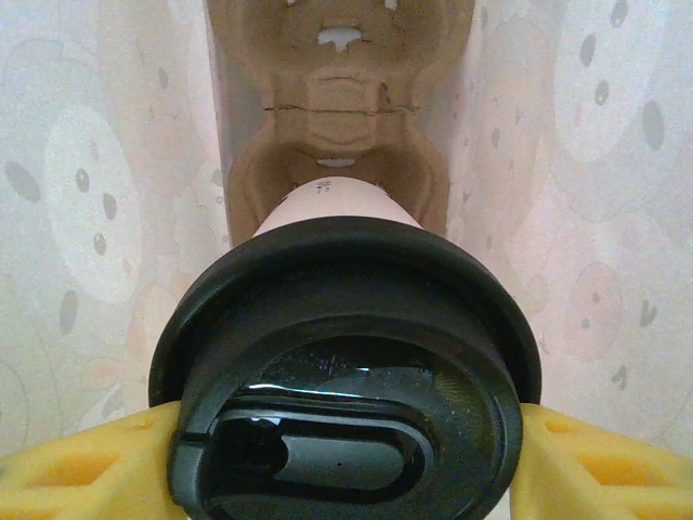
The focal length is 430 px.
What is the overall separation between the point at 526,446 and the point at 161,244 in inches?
4.54

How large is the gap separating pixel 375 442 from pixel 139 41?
122 mm

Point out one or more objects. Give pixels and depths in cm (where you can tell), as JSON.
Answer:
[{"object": "takeout coffee", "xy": [347, 367], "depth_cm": 6.9}, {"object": "brown pulp cup carrier", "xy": [341, 118]}]

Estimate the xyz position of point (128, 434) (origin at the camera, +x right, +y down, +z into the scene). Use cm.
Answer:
(-3.9, 3.1, 7.5)

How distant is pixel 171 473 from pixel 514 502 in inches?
2.68

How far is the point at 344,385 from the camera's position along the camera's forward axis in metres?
0.070

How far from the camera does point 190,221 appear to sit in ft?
0.515

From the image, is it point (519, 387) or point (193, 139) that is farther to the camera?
point (193, 139)

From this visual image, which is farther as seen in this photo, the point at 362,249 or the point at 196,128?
the point at 196,128

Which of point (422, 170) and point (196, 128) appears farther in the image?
point (422, 170)

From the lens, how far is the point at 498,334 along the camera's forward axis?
0.084 metres

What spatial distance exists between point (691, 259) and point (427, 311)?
0.174 ft

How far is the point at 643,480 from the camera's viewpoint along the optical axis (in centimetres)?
6.9

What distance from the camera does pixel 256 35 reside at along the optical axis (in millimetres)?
182

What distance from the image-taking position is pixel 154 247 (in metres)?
0.130

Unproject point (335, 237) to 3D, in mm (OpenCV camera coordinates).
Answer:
(-2, -4, 74)

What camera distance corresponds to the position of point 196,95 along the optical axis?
160 millimetres

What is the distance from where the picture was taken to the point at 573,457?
0.068m
